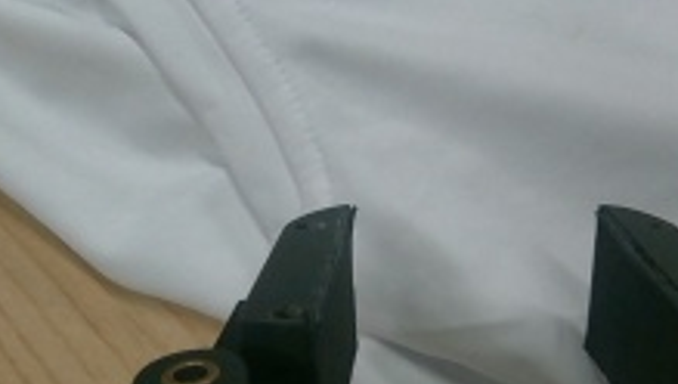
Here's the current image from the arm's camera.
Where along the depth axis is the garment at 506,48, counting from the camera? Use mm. 113 mm
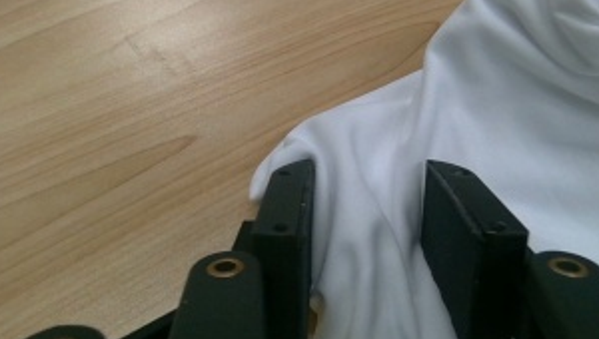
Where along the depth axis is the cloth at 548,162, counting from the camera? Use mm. 113 mm
